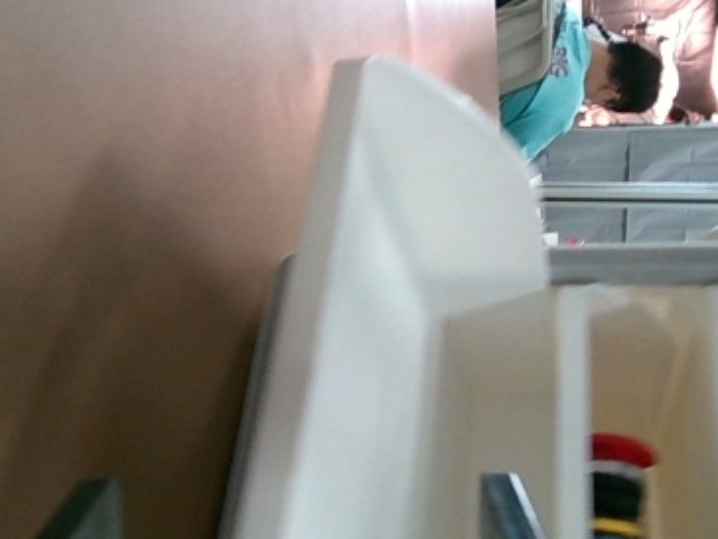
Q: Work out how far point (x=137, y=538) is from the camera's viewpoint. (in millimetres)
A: 286
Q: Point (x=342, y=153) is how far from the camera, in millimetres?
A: 232
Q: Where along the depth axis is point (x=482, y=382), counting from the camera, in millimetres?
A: 417
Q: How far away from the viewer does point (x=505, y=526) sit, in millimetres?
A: 134
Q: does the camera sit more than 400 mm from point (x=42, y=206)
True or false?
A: false
